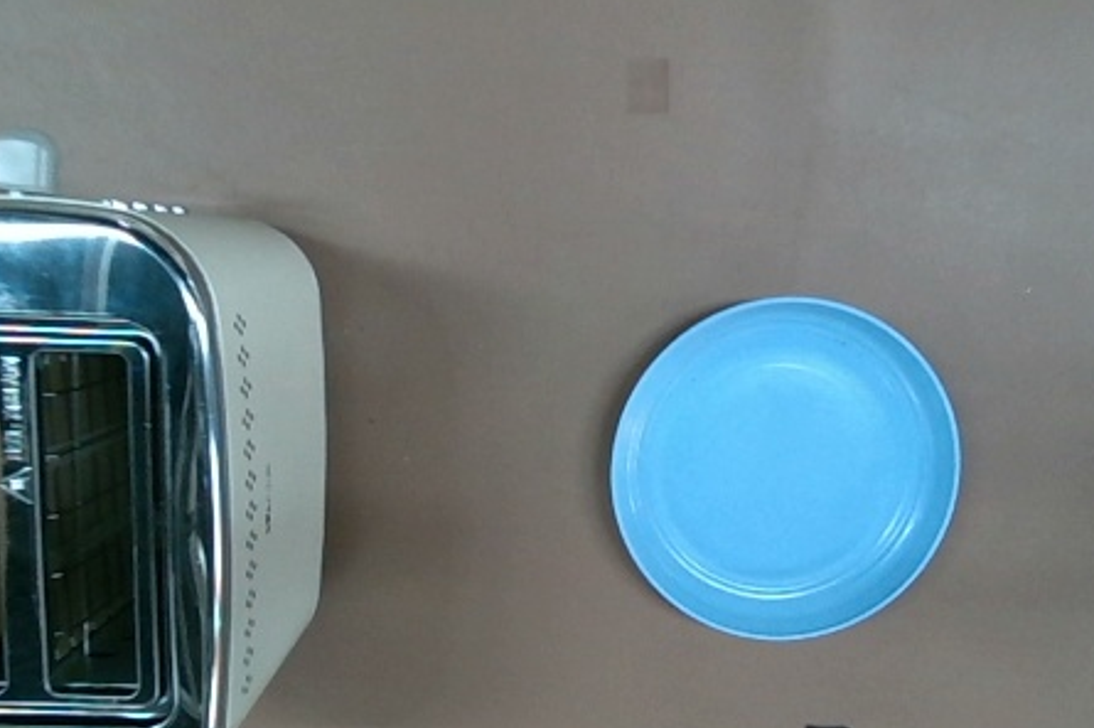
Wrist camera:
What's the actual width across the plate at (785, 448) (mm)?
around 197 millimetres

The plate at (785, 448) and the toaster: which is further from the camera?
the plate

